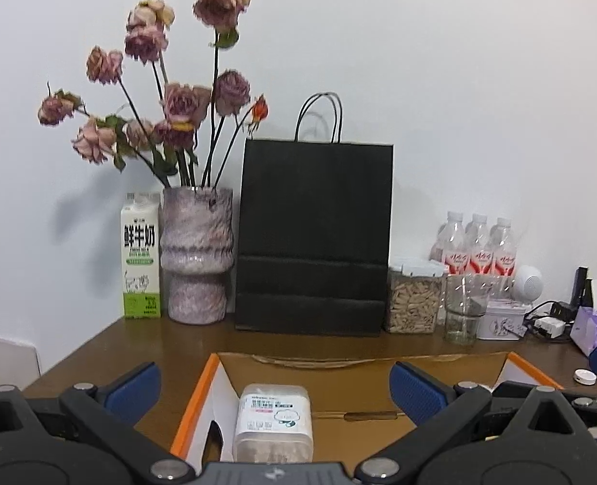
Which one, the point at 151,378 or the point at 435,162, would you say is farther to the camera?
the point at 435,162

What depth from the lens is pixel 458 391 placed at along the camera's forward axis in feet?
0.31

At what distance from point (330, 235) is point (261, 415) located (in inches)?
14.32

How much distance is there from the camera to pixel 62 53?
0.66 meters

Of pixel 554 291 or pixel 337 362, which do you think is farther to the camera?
pixel 554 291

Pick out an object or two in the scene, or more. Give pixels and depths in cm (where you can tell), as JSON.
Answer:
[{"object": "clear plastic container", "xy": [274, 423]}, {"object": "black paper bag", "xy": [313, 237], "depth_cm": 59.2}, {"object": "empty glass", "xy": [463, 307]}, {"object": "milk carton", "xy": [141, 261], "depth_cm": 60.8}, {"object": "open cardboard box", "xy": [374, 423], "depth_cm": 33.0}]

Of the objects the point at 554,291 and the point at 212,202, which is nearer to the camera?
the point at 212,202

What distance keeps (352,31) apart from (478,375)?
67.5 cm

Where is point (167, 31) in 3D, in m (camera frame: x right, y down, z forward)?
(-0.278, -0.474, 0.659)

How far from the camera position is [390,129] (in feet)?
2.24

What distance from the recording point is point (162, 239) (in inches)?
23.59

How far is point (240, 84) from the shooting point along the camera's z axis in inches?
19.86

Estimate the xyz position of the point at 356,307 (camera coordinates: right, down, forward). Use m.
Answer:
(0.097, 0.108, 0.592)

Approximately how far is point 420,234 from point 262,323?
36.2 cm

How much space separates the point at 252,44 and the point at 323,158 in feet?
1.04

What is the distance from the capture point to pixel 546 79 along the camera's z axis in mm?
660

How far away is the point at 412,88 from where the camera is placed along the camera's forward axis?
0.67 metres

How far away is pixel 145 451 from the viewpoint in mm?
59
